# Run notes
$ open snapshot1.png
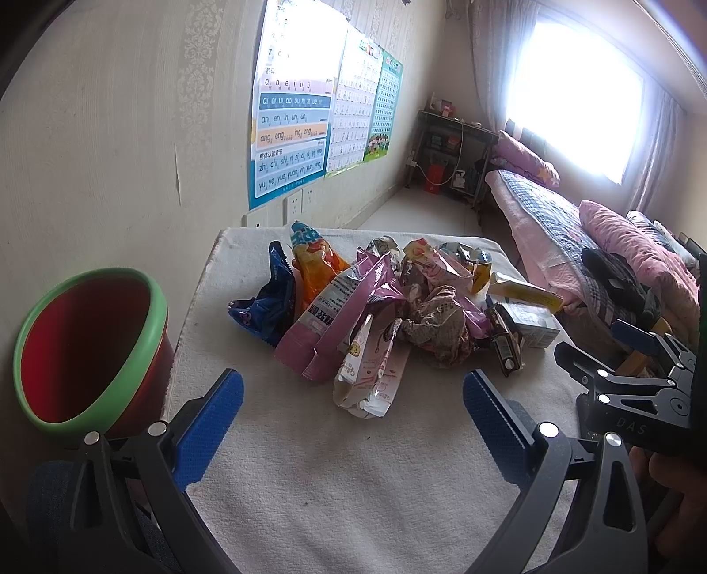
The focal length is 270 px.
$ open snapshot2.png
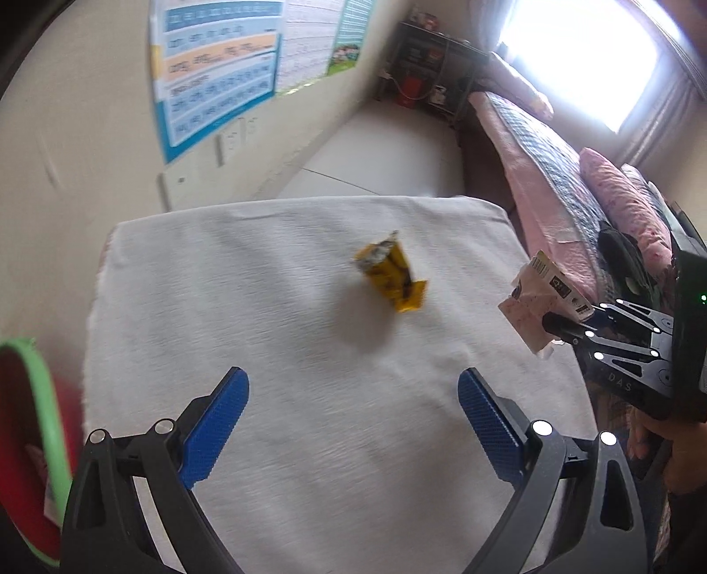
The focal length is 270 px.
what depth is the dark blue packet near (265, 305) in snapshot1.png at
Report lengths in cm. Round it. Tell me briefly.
Close to 26cm.
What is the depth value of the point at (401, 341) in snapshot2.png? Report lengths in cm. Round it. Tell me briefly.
Maybe 23cm.
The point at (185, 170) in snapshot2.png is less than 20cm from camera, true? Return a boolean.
False
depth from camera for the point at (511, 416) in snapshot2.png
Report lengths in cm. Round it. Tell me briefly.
Maybe 7cm.
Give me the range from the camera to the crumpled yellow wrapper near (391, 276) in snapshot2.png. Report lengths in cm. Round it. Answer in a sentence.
I'd say 23cm.
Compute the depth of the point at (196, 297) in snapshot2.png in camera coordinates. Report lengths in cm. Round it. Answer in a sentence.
It's roughly 20cm from the lens.
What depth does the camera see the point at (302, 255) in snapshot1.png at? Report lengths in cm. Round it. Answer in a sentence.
I'd say 30cm.
